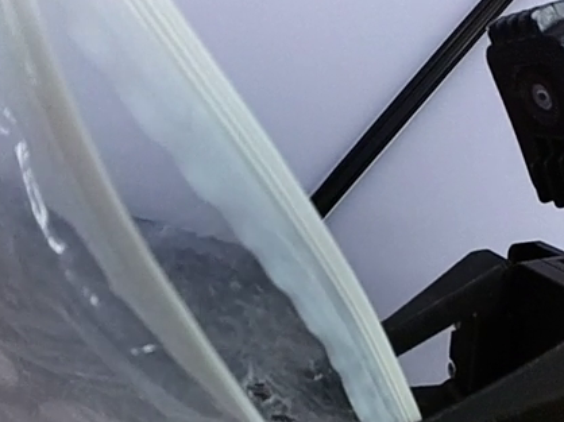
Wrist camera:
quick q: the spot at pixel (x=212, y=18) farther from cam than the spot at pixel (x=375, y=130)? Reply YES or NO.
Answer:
NO
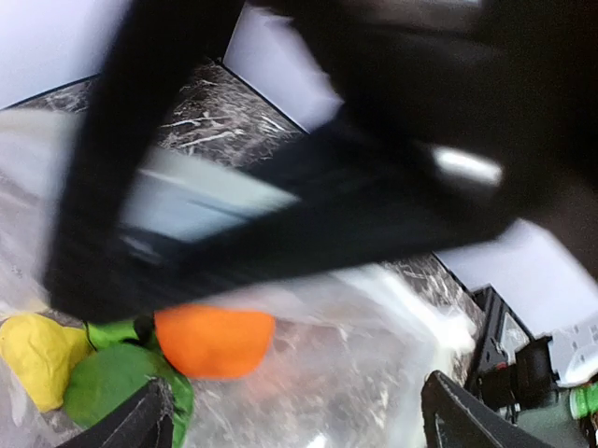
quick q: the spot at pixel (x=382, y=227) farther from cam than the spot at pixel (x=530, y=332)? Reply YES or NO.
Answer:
NO
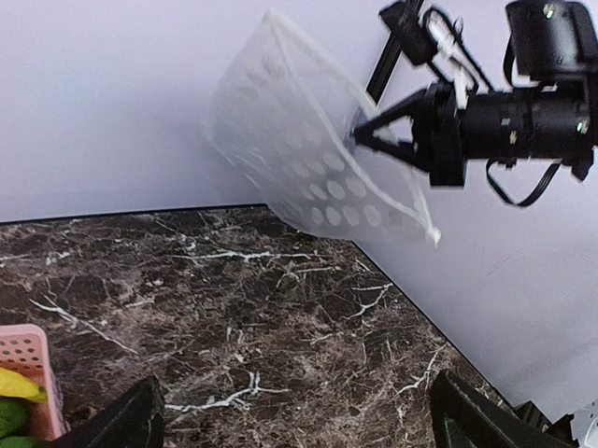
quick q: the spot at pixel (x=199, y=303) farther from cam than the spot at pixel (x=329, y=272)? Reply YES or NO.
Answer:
NO
